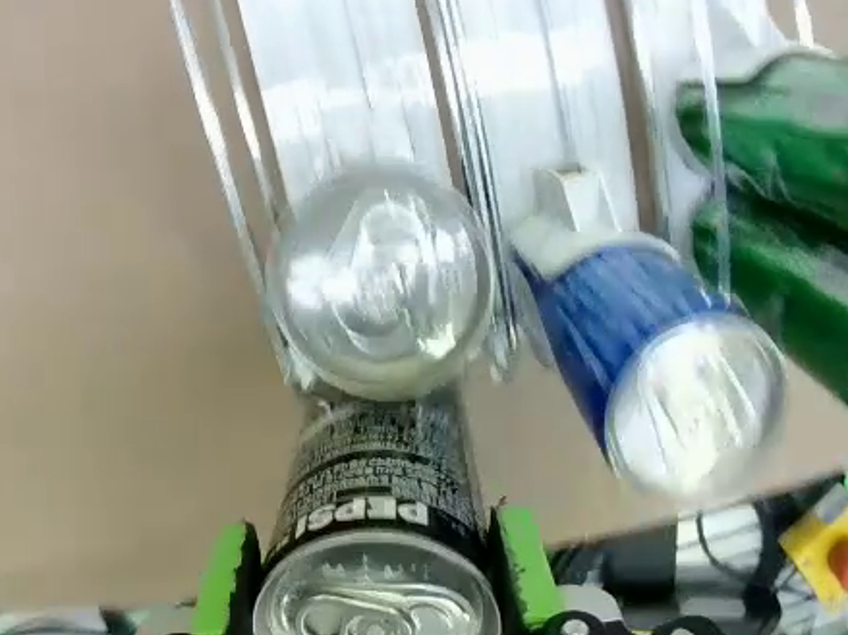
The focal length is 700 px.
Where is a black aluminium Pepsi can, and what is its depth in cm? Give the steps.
Pixel: (375, 614)
Edge pixels: (264, 564), (484, 544)
Size in the image = sqrt((484 - 264)^2 + (564 - 544)^2) = 221 px
Actual size: about 4.4 cm
Distance = focal length * actual size / size in the image = 700 * 4.4 / 221 = 13.9 cm
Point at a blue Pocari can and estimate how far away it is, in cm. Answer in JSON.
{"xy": [673, 375], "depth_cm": 14.8}
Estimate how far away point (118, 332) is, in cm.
30.8
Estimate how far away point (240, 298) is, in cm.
29.8
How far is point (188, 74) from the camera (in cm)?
25.8
